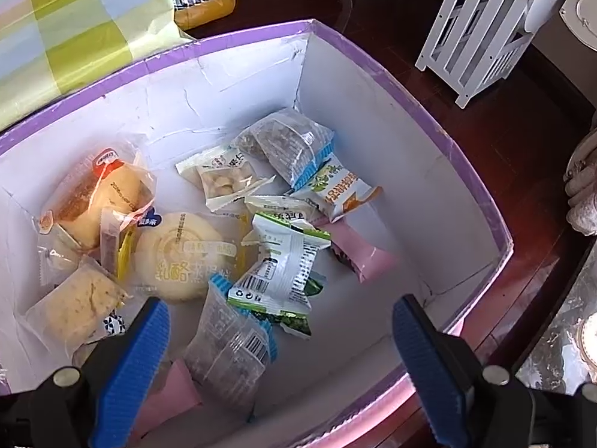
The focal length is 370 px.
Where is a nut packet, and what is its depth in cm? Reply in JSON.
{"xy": [295, 144], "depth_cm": 30.8}
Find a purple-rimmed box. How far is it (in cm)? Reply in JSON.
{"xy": [448, 210], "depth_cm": 25.4}
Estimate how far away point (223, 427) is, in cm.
23.4
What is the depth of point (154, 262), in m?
0.257
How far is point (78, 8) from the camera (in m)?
0.235
